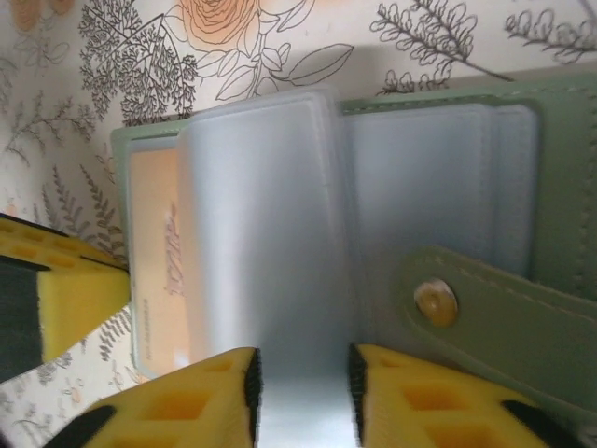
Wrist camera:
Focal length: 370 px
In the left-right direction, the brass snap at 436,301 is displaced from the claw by 3 centimeters to the right.
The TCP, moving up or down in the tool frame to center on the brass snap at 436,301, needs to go 3 centimeters up.
